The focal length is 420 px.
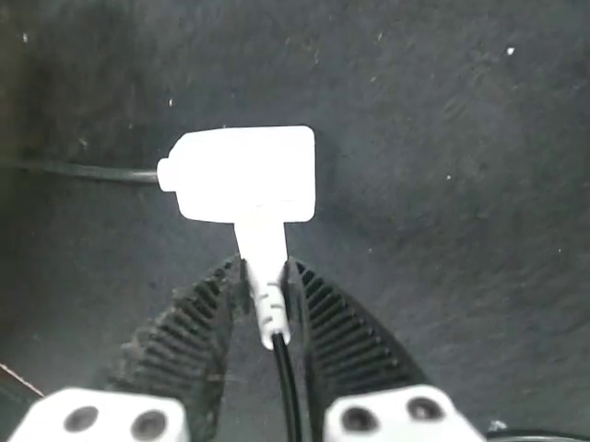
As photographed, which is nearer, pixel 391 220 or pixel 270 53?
pixel 270 53

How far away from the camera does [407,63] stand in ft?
0.433

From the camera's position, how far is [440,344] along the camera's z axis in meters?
0.195

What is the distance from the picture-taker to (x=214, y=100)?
0.469ft

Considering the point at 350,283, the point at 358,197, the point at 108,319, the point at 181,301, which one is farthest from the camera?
the point at 108,319

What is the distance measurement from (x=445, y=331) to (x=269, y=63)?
13.9 cm

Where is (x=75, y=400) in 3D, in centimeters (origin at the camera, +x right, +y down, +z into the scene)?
(-3.9, 3.4, 7.6)

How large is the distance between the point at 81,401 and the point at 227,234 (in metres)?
0.100

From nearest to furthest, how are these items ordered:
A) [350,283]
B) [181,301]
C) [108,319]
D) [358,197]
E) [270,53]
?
[181,301], [270,53], [358,197], [350,283], [108,319]

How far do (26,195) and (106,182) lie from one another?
3.6 centimetres

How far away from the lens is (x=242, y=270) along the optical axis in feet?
0.426

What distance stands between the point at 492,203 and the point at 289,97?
85 mm

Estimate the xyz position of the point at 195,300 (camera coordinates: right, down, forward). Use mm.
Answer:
(-24, 22, 108)

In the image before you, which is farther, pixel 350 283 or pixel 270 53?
pixel 350 283

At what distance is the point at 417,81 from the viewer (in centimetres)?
13.5

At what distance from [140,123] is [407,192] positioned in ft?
0.328

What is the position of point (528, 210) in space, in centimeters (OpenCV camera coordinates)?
(8.9, -0.2, 15.6)

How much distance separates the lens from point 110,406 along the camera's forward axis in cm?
7.5

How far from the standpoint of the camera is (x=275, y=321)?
0.391ft

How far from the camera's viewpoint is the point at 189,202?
0.141 m

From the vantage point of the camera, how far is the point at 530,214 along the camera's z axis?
0.515 ft

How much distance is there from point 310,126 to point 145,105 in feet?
0.190

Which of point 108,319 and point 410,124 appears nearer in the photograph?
point 410,124
